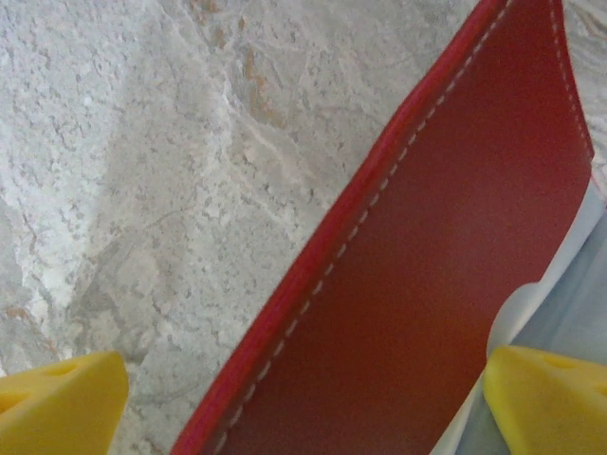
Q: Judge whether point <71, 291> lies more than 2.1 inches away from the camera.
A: yes
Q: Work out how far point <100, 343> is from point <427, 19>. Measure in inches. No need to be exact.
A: about 6 inches
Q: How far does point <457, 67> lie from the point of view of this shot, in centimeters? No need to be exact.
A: about 6 centimeters
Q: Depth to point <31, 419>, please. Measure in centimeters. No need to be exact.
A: about 6 centimeters
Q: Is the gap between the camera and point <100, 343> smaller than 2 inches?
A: no
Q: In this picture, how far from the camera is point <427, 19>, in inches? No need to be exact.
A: about 5 inches
